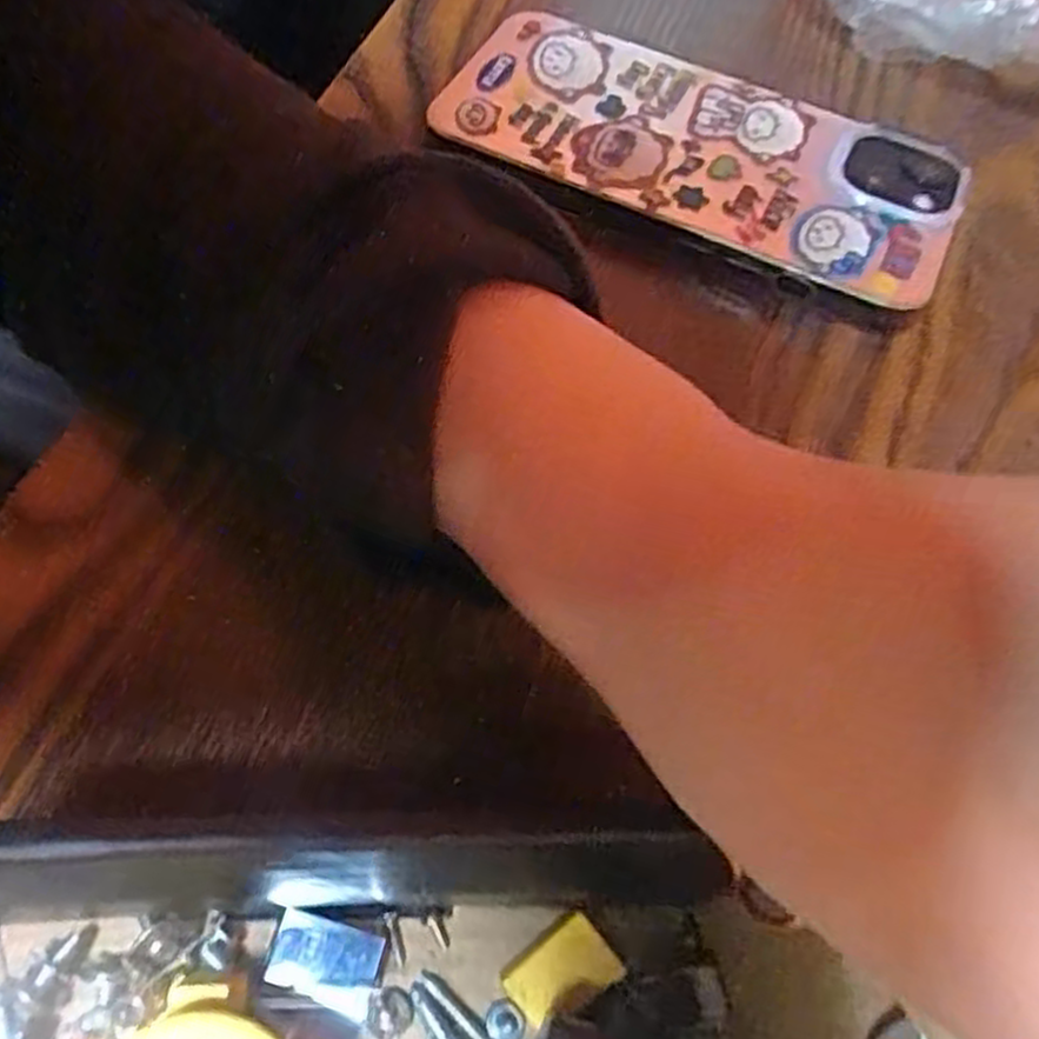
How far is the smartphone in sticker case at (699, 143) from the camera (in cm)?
24.6
